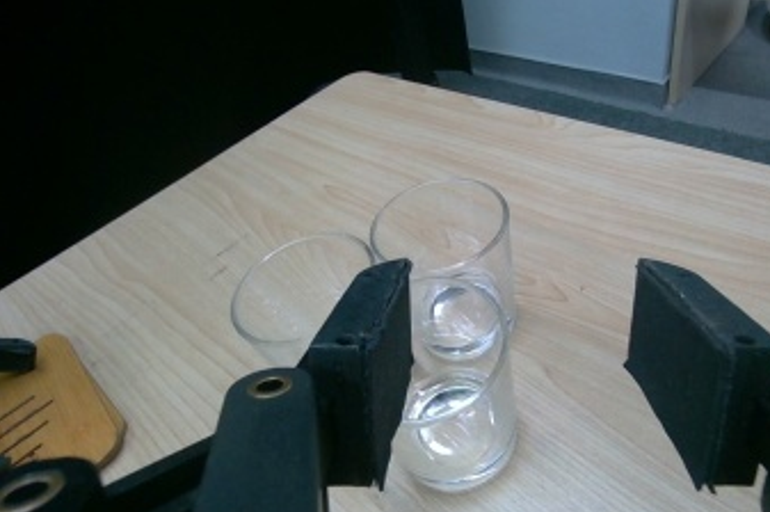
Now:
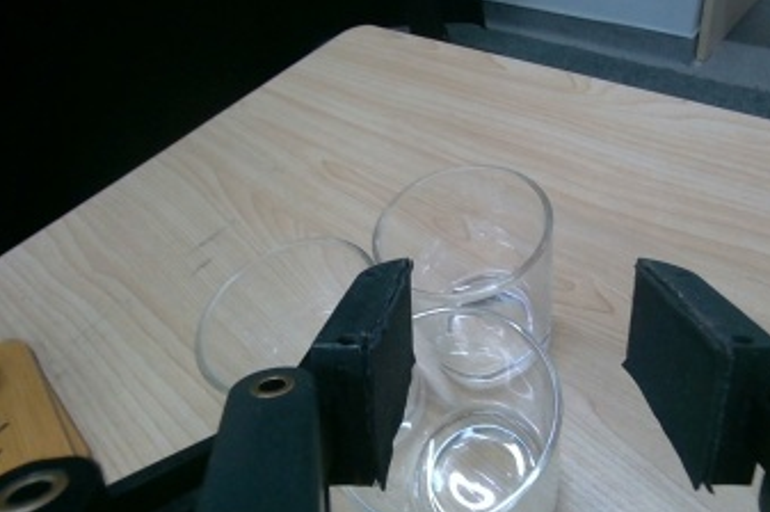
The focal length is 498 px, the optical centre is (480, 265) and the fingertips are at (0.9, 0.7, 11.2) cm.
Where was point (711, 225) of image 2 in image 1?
[649, 231]
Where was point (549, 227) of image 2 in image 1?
[505, 225]
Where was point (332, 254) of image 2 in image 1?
[336, 249]
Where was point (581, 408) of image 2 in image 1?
[538, 373]
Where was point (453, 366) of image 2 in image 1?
[434, 343]
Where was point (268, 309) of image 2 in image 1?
[278, 303]
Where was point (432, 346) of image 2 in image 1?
[419, 329]
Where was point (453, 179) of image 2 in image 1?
[434, 197]
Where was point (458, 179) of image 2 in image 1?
[438, 197]
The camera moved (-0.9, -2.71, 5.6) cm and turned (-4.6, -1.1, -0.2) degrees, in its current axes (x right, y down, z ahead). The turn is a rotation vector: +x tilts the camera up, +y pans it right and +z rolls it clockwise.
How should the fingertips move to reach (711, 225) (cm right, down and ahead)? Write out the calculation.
Same point in image 1: (649, 231)
Lens distortion: small
Without the rotation = (649, 231) rotated by (4.6, 1.1, 0.2) degrees = (661, 191)
Disparity in x = 661 - 711 = -50 px
Pixels from centre = 661 - 480 = 181 px
Depth = (focal length * move right - pixels from centre * move ahead) / disparity = (498 * (-0.9) - 181 * 5.6) / (-50) = (-448.2 - 1013.6) / (-50) = -1461.8 / (-50) = 29.2 cm
Right of the camera = (x - centre x) * depth / focal length = (711 - 480) * 29.2 / 498 = 13.5 cm
Down from the camera = (y - centre y) * depth / focal length = (225 - 265) * 29.2 / 498 = -2.3 cm
Offset = (right, down, depth) - fingertips = (13.5, -2.3, 29.2) - (0.9, 0.7, 11.2) = (12.6, -3.0, 18.0) cm
Between the fingers? no
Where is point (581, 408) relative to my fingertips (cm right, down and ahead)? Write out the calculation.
Same point in image 1: (538, 373)
Lens distortion: small
Without the rotation = (538, 373) rotated by (4.6, 1.1, 0.2) degrees = (547, 332)
Disparity in y = 332 - 408 = -76 px
Pixels from centre = 332 - 265 = 67 px
Depth = (focal length * move down - pixels from centre * move ahead) / disparity = (498 * (-2.71) - 67 * 5.6) / (-76) = (-1349.58 - 375.2) / (-76) = -1724.78 / (-76) = 22.7 cm
Right of the camera = (x - centre x) * depth / focal length = (581 - 480) * 22.7 / 498 = 4.6 cm
Down from the camera = (y - centre y) * depth / focal length = (408 - 265) * 22.7 / 498 = 6.5 cm
Offset = (right, down, depth) - fingertips = (4.6, 6.5, 22.7) - (0.9, 0.7, 11.2) = (3.7, 5.8, 11.5) cm
Between the fingers? no
